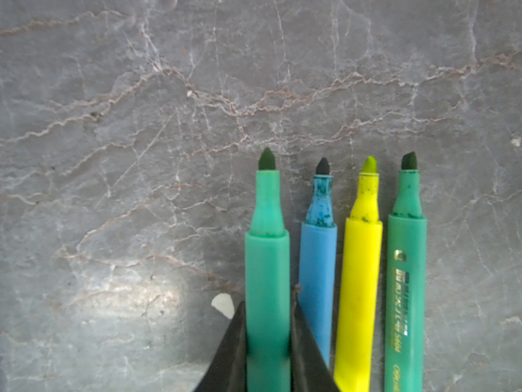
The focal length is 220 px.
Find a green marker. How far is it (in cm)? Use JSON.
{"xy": [267, 240], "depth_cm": 6.9}
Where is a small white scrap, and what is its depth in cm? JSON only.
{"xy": [221, 302], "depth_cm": 9.9}
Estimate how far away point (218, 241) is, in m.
0.097
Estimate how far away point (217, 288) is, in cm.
9.8
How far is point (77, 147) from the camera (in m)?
0.087
